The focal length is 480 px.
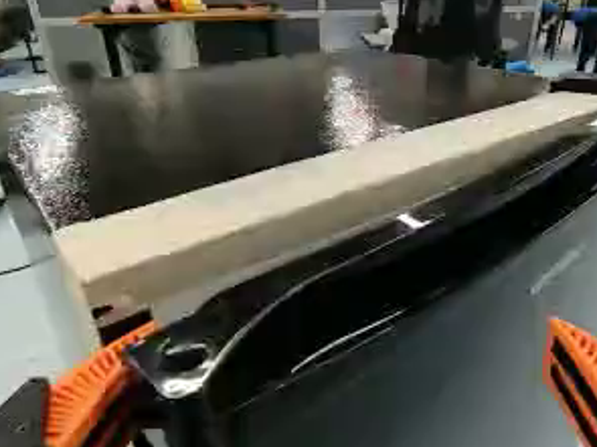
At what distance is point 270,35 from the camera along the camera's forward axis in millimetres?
2906

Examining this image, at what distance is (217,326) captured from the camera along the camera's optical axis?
6.00 inches

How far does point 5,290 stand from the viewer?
161.9 cm

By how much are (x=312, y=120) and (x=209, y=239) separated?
0.167m

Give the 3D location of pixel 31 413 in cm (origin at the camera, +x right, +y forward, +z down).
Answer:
(-6.6, 12.8, 4.8)

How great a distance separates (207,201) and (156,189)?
0.034 m

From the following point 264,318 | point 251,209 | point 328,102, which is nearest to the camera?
point 264,318

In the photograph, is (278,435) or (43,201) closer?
(278,435)

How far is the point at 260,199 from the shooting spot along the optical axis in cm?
21.9

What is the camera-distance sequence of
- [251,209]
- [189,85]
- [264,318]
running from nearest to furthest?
[264,318] < [251,209] < [189,85]

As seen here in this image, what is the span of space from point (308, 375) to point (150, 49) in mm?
3147

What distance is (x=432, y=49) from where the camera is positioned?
1.897 metres

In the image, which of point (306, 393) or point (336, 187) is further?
point (336, 187)

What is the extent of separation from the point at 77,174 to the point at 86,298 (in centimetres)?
10.8

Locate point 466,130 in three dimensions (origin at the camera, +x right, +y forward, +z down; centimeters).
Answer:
(10.7, 29.7, -5.9)

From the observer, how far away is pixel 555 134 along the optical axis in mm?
304

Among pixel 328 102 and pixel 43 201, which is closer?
pixel 43 201

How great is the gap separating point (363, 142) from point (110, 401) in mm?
194

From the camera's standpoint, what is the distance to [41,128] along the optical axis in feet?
1.098

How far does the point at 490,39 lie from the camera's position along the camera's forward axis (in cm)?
187.5

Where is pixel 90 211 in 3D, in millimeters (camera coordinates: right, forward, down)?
(-90, 221, -5)

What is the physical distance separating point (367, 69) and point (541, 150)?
25.8 centimetres

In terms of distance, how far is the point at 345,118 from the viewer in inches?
13.20
